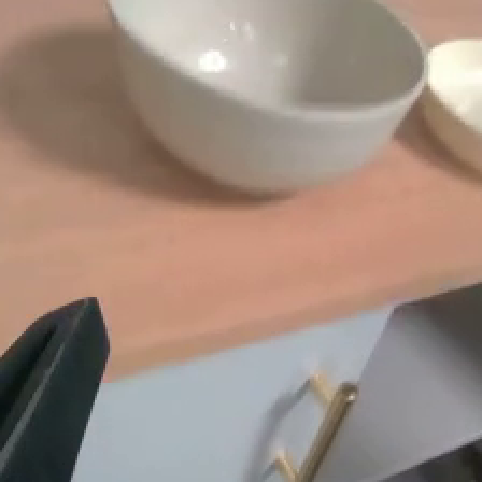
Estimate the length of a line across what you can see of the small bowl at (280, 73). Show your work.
Physical size ≈ 13.5 cm
Edges: (125, 73), (424, 73)
Size in the image = 424 − 125 = 299 px
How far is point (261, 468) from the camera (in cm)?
44.3
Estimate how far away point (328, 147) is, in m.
0.280
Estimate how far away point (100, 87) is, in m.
0.360
